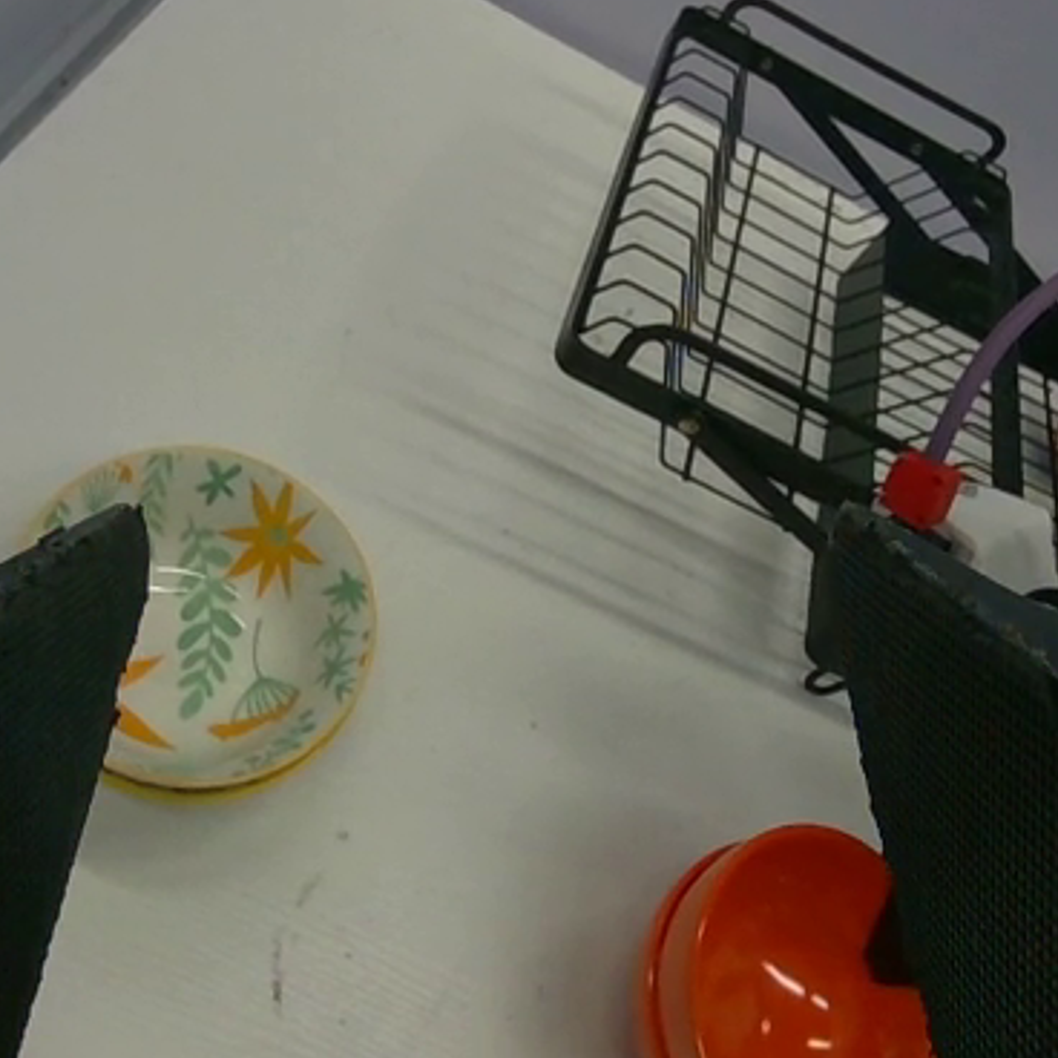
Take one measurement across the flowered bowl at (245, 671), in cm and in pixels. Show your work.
Physical size: about 12.1 cm
Edges: (169, 448), (270, 778)
Size in the image = sqrt((270 - 169)^2 + (778 - 448)^2) = 345 px
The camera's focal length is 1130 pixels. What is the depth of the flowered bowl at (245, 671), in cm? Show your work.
Depth = focal length * physical size / size in the image = 1130 * 12.1 / 345 = 39.6 cm
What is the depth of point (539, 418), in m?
0.555
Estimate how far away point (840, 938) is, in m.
0.410
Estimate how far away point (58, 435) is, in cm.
45.5
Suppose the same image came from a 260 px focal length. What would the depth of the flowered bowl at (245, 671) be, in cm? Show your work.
Depth = focal length * physical size / size in the image = 260 * 12.1 / 345 = 9.1 cm
